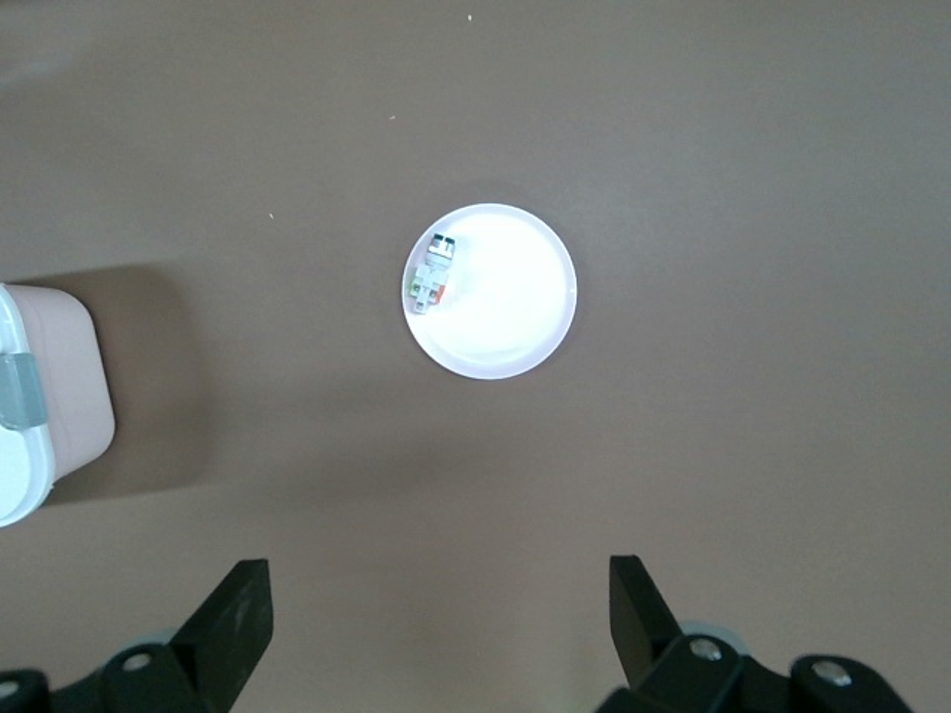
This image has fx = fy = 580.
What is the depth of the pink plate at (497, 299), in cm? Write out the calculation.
True span: about 18.5 cm
Edges: (489, 204), (489, 379)
Span in pixels = 379 - 204 = 175 px
Depth = focal length * true span / span in pixels = 580 * 18.5 / 175 = 61.3 cm
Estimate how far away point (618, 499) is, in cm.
64.6
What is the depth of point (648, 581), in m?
0.133
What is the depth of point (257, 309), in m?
0.632
